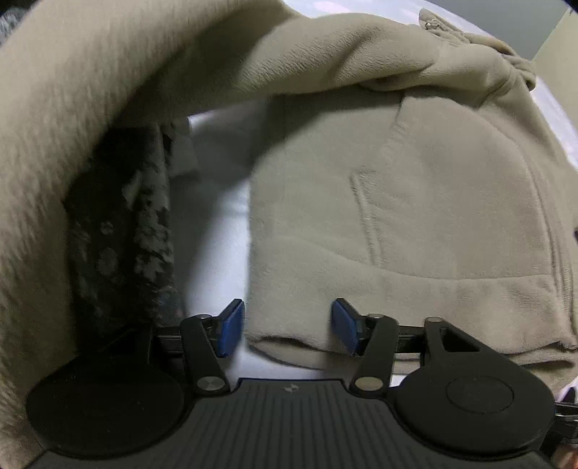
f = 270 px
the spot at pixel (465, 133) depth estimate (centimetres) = 19.9
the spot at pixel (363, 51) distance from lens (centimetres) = 16.5
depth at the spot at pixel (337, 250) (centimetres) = 17.3
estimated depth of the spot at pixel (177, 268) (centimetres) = 17.4
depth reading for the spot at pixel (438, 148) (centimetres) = 19.9
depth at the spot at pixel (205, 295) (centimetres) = 17.0
